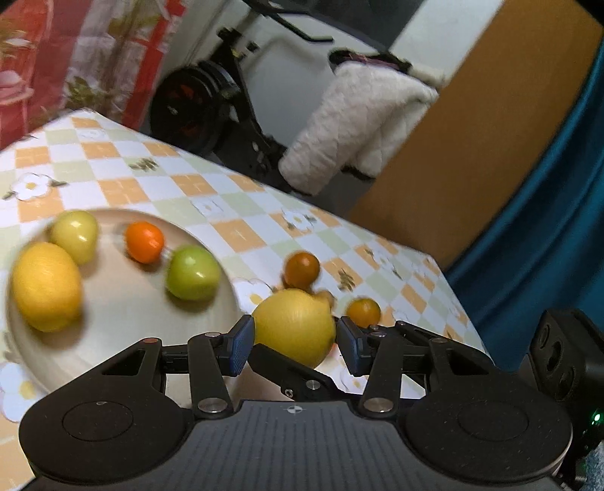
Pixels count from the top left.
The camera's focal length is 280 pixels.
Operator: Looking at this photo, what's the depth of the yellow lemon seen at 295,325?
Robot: 0.157 meters
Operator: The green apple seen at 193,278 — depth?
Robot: 0.213 meters
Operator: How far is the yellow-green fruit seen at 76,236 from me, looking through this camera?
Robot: 0.169 meters
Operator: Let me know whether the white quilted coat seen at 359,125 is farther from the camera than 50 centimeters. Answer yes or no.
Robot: yes
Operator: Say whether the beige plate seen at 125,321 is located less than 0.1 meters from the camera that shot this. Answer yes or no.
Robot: no
